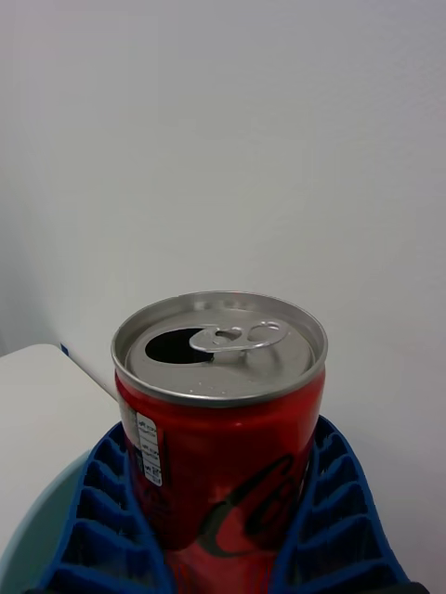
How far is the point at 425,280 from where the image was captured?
206 mm

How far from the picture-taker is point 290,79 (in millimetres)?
221

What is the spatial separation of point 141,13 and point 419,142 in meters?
0.237

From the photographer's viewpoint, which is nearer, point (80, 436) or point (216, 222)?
point (216, 222)

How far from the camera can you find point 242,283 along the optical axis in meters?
0.303

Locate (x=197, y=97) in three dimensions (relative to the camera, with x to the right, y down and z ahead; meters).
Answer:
(-0.016, -0.152, 0.273)

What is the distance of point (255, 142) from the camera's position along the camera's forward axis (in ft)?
0.827

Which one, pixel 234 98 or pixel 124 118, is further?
pixel 124 118

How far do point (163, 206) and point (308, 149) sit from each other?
0.156 metres

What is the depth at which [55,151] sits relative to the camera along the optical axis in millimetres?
444

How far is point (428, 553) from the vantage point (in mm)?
267

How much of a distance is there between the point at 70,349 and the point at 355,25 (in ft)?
1.985

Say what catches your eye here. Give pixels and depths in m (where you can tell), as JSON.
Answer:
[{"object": "blue bin", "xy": [38, 521], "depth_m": 0.176}, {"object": "can", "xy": [224, 427]}]

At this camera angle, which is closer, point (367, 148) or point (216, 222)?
point (367, 148)

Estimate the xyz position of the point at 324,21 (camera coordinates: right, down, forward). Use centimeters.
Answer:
(5.8, -15.3, 19.8)

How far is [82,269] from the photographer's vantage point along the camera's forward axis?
1.642ft

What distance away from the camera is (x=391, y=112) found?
0.626ft

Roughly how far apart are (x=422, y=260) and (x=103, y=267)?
0.361 metres
